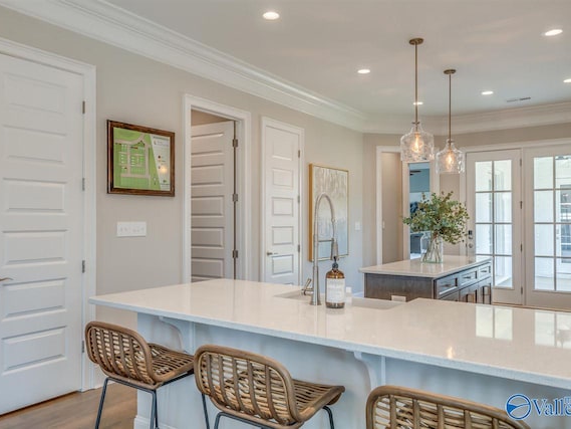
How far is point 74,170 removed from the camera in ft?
9.96

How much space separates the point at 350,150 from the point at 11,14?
14.4 feet

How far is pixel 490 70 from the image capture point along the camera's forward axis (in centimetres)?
452

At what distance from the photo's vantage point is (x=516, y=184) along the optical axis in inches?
243

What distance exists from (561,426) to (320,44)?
3.19 metres

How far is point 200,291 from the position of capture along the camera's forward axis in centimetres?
246

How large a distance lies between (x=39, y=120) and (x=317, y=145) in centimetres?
336

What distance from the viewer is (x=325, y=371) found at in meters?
1.88

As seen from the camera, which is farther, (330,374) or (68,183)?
(68,183)

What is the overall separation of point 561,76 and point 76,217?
188 inches

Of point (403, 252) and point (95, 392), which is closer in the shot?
point (95, 392)

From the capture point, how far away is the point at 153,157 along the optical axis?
11.6ft

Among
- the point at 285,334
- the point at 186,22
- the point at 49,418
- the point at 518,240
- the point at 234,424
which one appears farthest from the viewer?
the point at 518,240

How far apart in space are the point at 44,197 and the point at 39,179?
117 mm

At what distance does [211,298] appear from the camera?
7.34 ft

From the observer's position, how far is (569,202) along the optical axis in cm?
587

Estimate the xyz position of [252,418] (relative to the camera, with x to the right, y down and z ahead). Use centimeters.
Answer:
(-11, 70, 157)

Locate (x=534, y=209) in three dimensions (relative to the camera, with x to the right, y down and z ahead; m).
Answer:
(3.29, -0.07, 6.07)

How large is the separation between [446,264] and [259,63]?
2496 millimetres

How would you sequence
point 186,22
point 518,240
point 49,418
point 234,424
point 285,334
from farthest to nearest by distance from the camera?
point 518,240
point 186,22
point 49,418
point 234,424
point 285,334

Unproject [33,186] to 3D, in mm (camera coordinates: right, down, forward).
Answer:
(-1562, -174, 2824)

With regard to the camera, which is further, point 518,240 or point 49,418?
point 518,240

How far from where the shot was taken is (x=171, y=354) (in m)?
2.16
